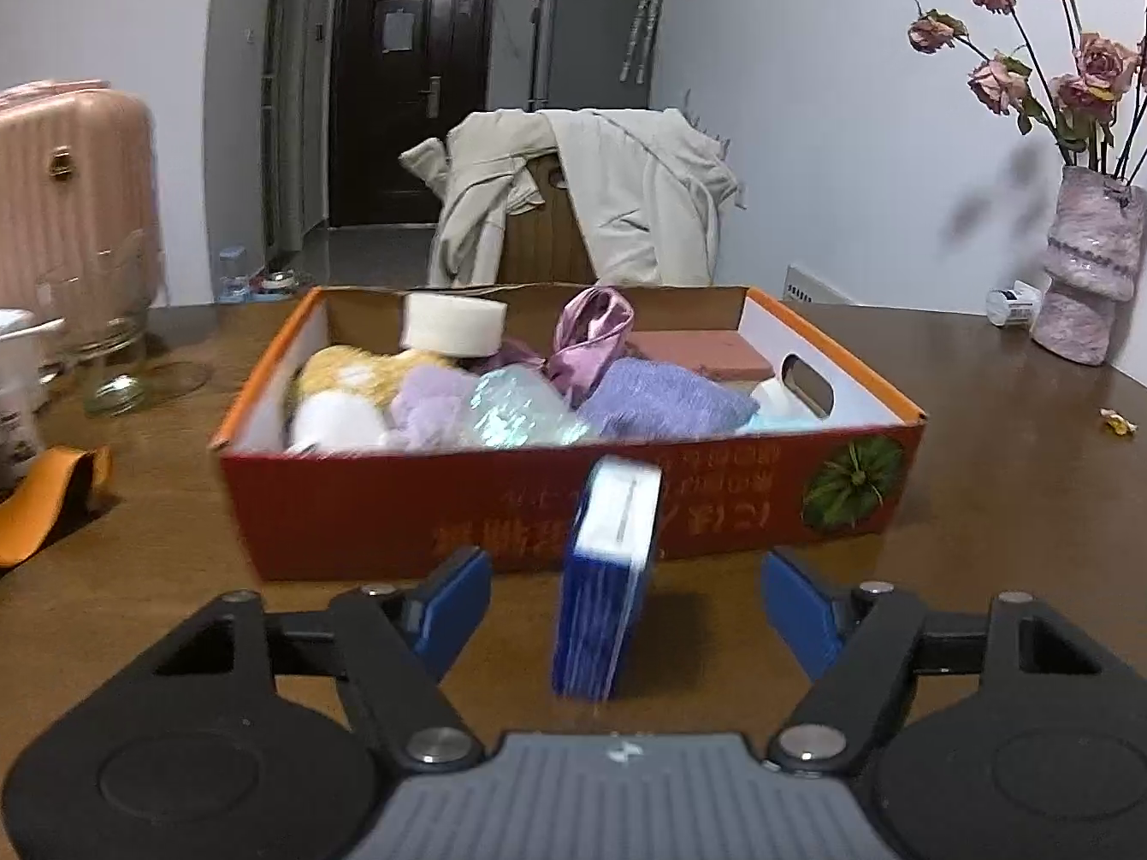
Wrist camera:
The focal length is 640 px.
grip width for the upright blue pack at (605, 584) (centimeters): 2.6
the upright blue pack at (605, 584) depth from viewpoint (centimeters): 19.1
